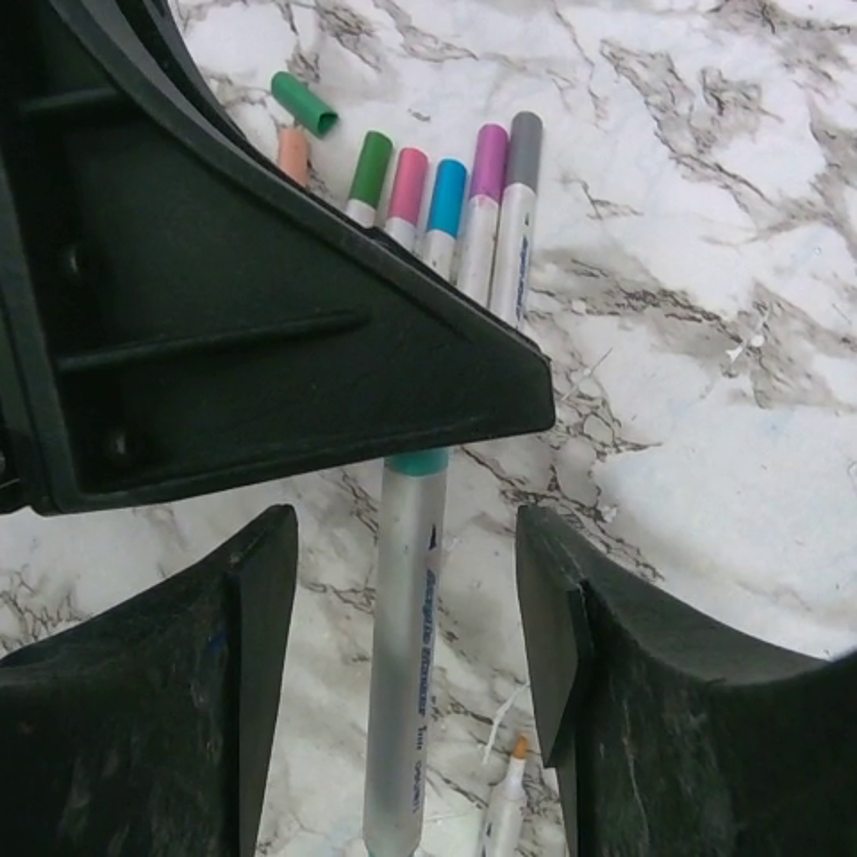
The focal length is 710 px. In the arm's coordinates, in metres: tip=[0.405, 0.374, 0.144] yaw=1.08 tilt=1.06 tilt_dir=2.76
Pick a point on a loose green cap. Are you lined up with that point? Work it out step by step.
Loose green cap: at (302, 100)
Going straight down, the gripper lands at: (475, 532)
Offset right in the picture ≈ -0.067 m
Offset up in the picture ≈ 0.177 m
Picture right, in the arm's axes = (cos(yaw), sin(yaw)) = (cos(1.08), sin(1.08)) = (0.471, 0.882)
Picture up, in the arm's axes = (-sin(yaw), cos(yaw)) = (-0.882, 0.471)
Move = offset right × picture right + offset up × picture up = -0.067 × (0.471, 0.882) + 0.177 × (-0.882, 0.471) = (-0.188, 0.024) m
New position = tip + move = (0.405, 0.374) + (-0.188, 0.024) = (0.217, 0.398) m
Distance to move = √((-0.188)² + 0.024²) = 0.190 m
Lined up (within 0.02 m)? 0.190 ≥ 0.02, so no
